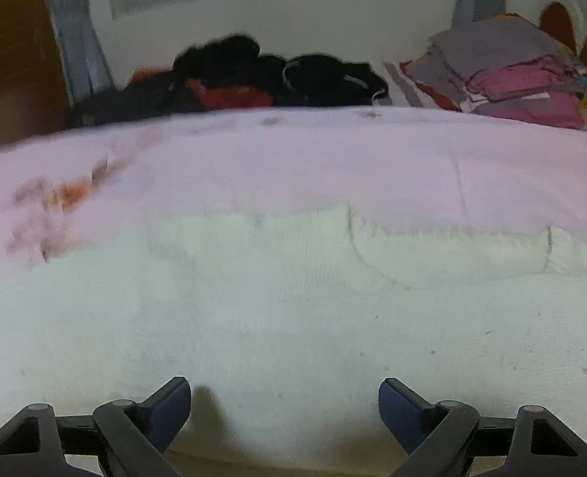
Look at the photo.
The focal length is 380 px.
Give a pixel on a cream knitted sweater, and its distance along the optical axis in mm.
(287, 318), 186 millimetres
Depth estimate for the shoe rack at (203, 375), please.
I can't find the shoe rack in this picture.
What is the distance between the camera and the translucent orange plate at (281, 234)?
I'd need a view that shows the translucent orange plate, and this one doesn't.
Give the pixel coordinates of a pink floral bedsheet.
(235, 169)
